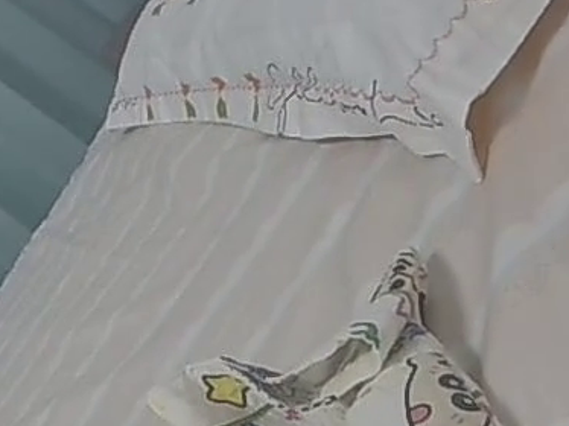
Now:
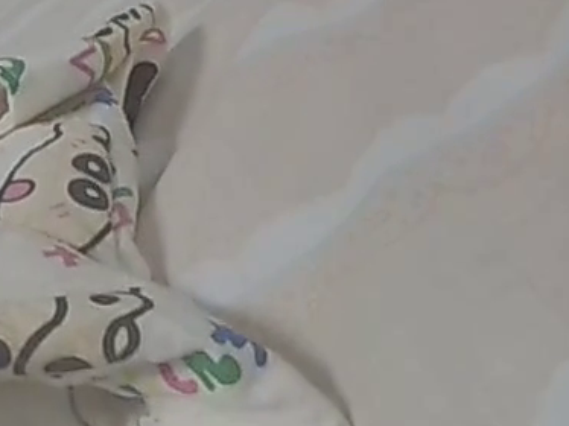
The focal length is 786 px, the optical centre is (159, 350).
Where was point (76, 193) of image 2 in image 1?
[458, 404]
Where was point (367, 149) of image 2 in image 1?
out of view
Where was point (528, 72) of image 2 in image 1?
out of view
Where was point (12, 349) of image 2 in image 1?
out of view
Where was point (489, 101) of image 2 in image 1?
out of view
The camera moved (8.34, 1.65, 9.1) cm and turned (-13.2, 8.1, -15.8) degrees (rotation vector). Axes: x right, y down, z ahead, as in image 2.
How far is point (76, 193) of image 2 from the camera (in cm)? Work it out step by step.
In image 1: (458, 404)
Lens distortion: too large to triangulate
Depth ~ 17.9 cm
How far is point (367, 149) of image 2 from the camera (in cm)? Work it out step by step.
In image 1: out of view, so can't triangulate
Depth ~ 17.2 cm
